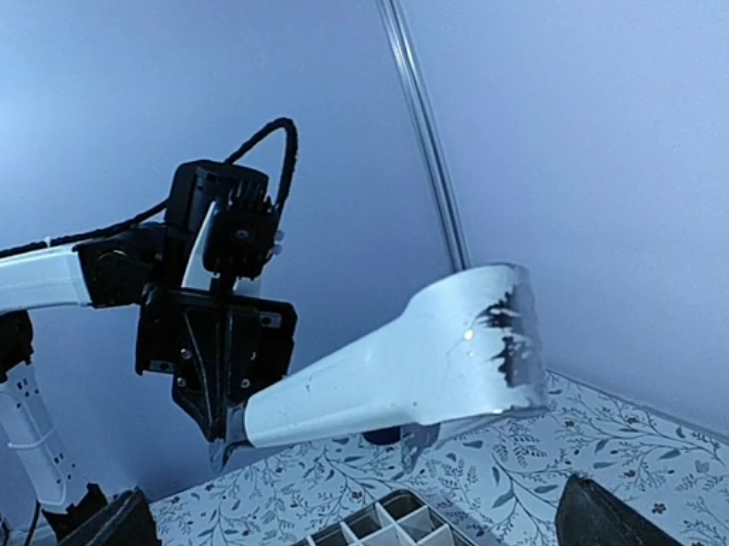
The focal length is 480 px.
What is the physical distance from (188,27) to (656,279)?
0.796 m

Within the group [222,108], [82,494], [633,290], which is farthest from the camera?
[222,108]

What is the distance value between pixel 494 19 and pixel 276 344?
0.592m

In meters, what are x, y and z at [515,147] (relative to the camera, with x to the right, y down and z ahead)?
(0.235, -0.194, 0.708)

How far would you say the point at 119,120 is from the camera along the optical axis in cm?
66.8

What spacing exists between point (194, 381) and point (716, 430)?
25.03 inches

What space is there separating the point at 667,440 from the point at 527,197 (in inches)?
16.49

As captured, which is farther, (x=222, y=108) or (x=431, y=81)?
(x=431, y=81)

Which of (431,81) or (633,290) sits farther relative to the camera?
(431,81)

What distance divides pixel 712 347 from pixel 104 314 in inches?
34.78

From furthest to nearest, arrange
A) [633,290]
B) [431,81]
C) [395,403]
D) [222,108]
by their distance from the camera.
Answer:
[431,81] > [222,108] > [633,290] > [395,403]

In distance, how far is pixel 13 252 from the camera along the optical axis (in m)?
0.393

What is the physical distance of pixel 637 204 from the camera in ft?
1.773

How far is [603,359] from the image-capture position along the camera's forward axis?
67.6 centimetres

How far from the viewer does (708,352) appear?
497 millimetres

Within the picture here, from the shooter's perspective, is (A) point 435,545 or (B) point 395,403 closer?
(B) point 395,403

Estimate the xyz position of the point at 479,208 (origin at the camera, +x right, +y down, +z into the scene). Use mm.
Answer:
(207, -116, 849)

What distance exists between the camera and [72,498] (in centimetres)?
47.7

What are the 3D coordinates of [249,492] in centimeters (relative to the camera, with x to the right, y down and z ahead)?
(-17.7, 34.2, 68.3)

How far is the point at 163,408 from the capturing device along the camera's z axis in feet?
2.505

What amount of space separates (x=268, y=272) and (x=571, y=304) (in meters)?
0.498

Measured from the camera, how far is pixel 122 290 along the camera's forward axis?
1.169 feet

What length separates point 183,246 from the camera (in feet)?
1.161
